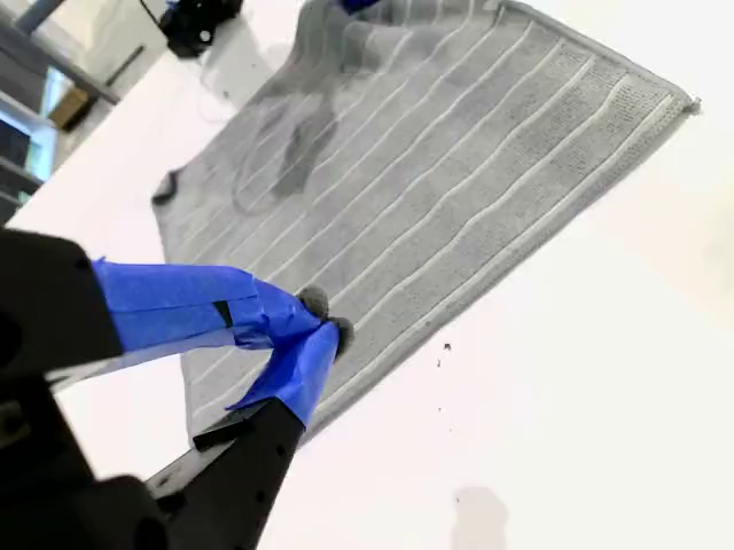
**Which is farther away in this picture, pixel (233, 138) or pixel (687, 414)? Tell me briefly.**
Between pixel (233, 138) and pixel (687, 414), the one lying at greater depth is pixel (233, 138).

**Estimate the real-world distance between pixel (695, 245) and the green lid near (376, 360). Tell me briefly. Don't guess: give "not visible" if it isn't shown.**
not visible

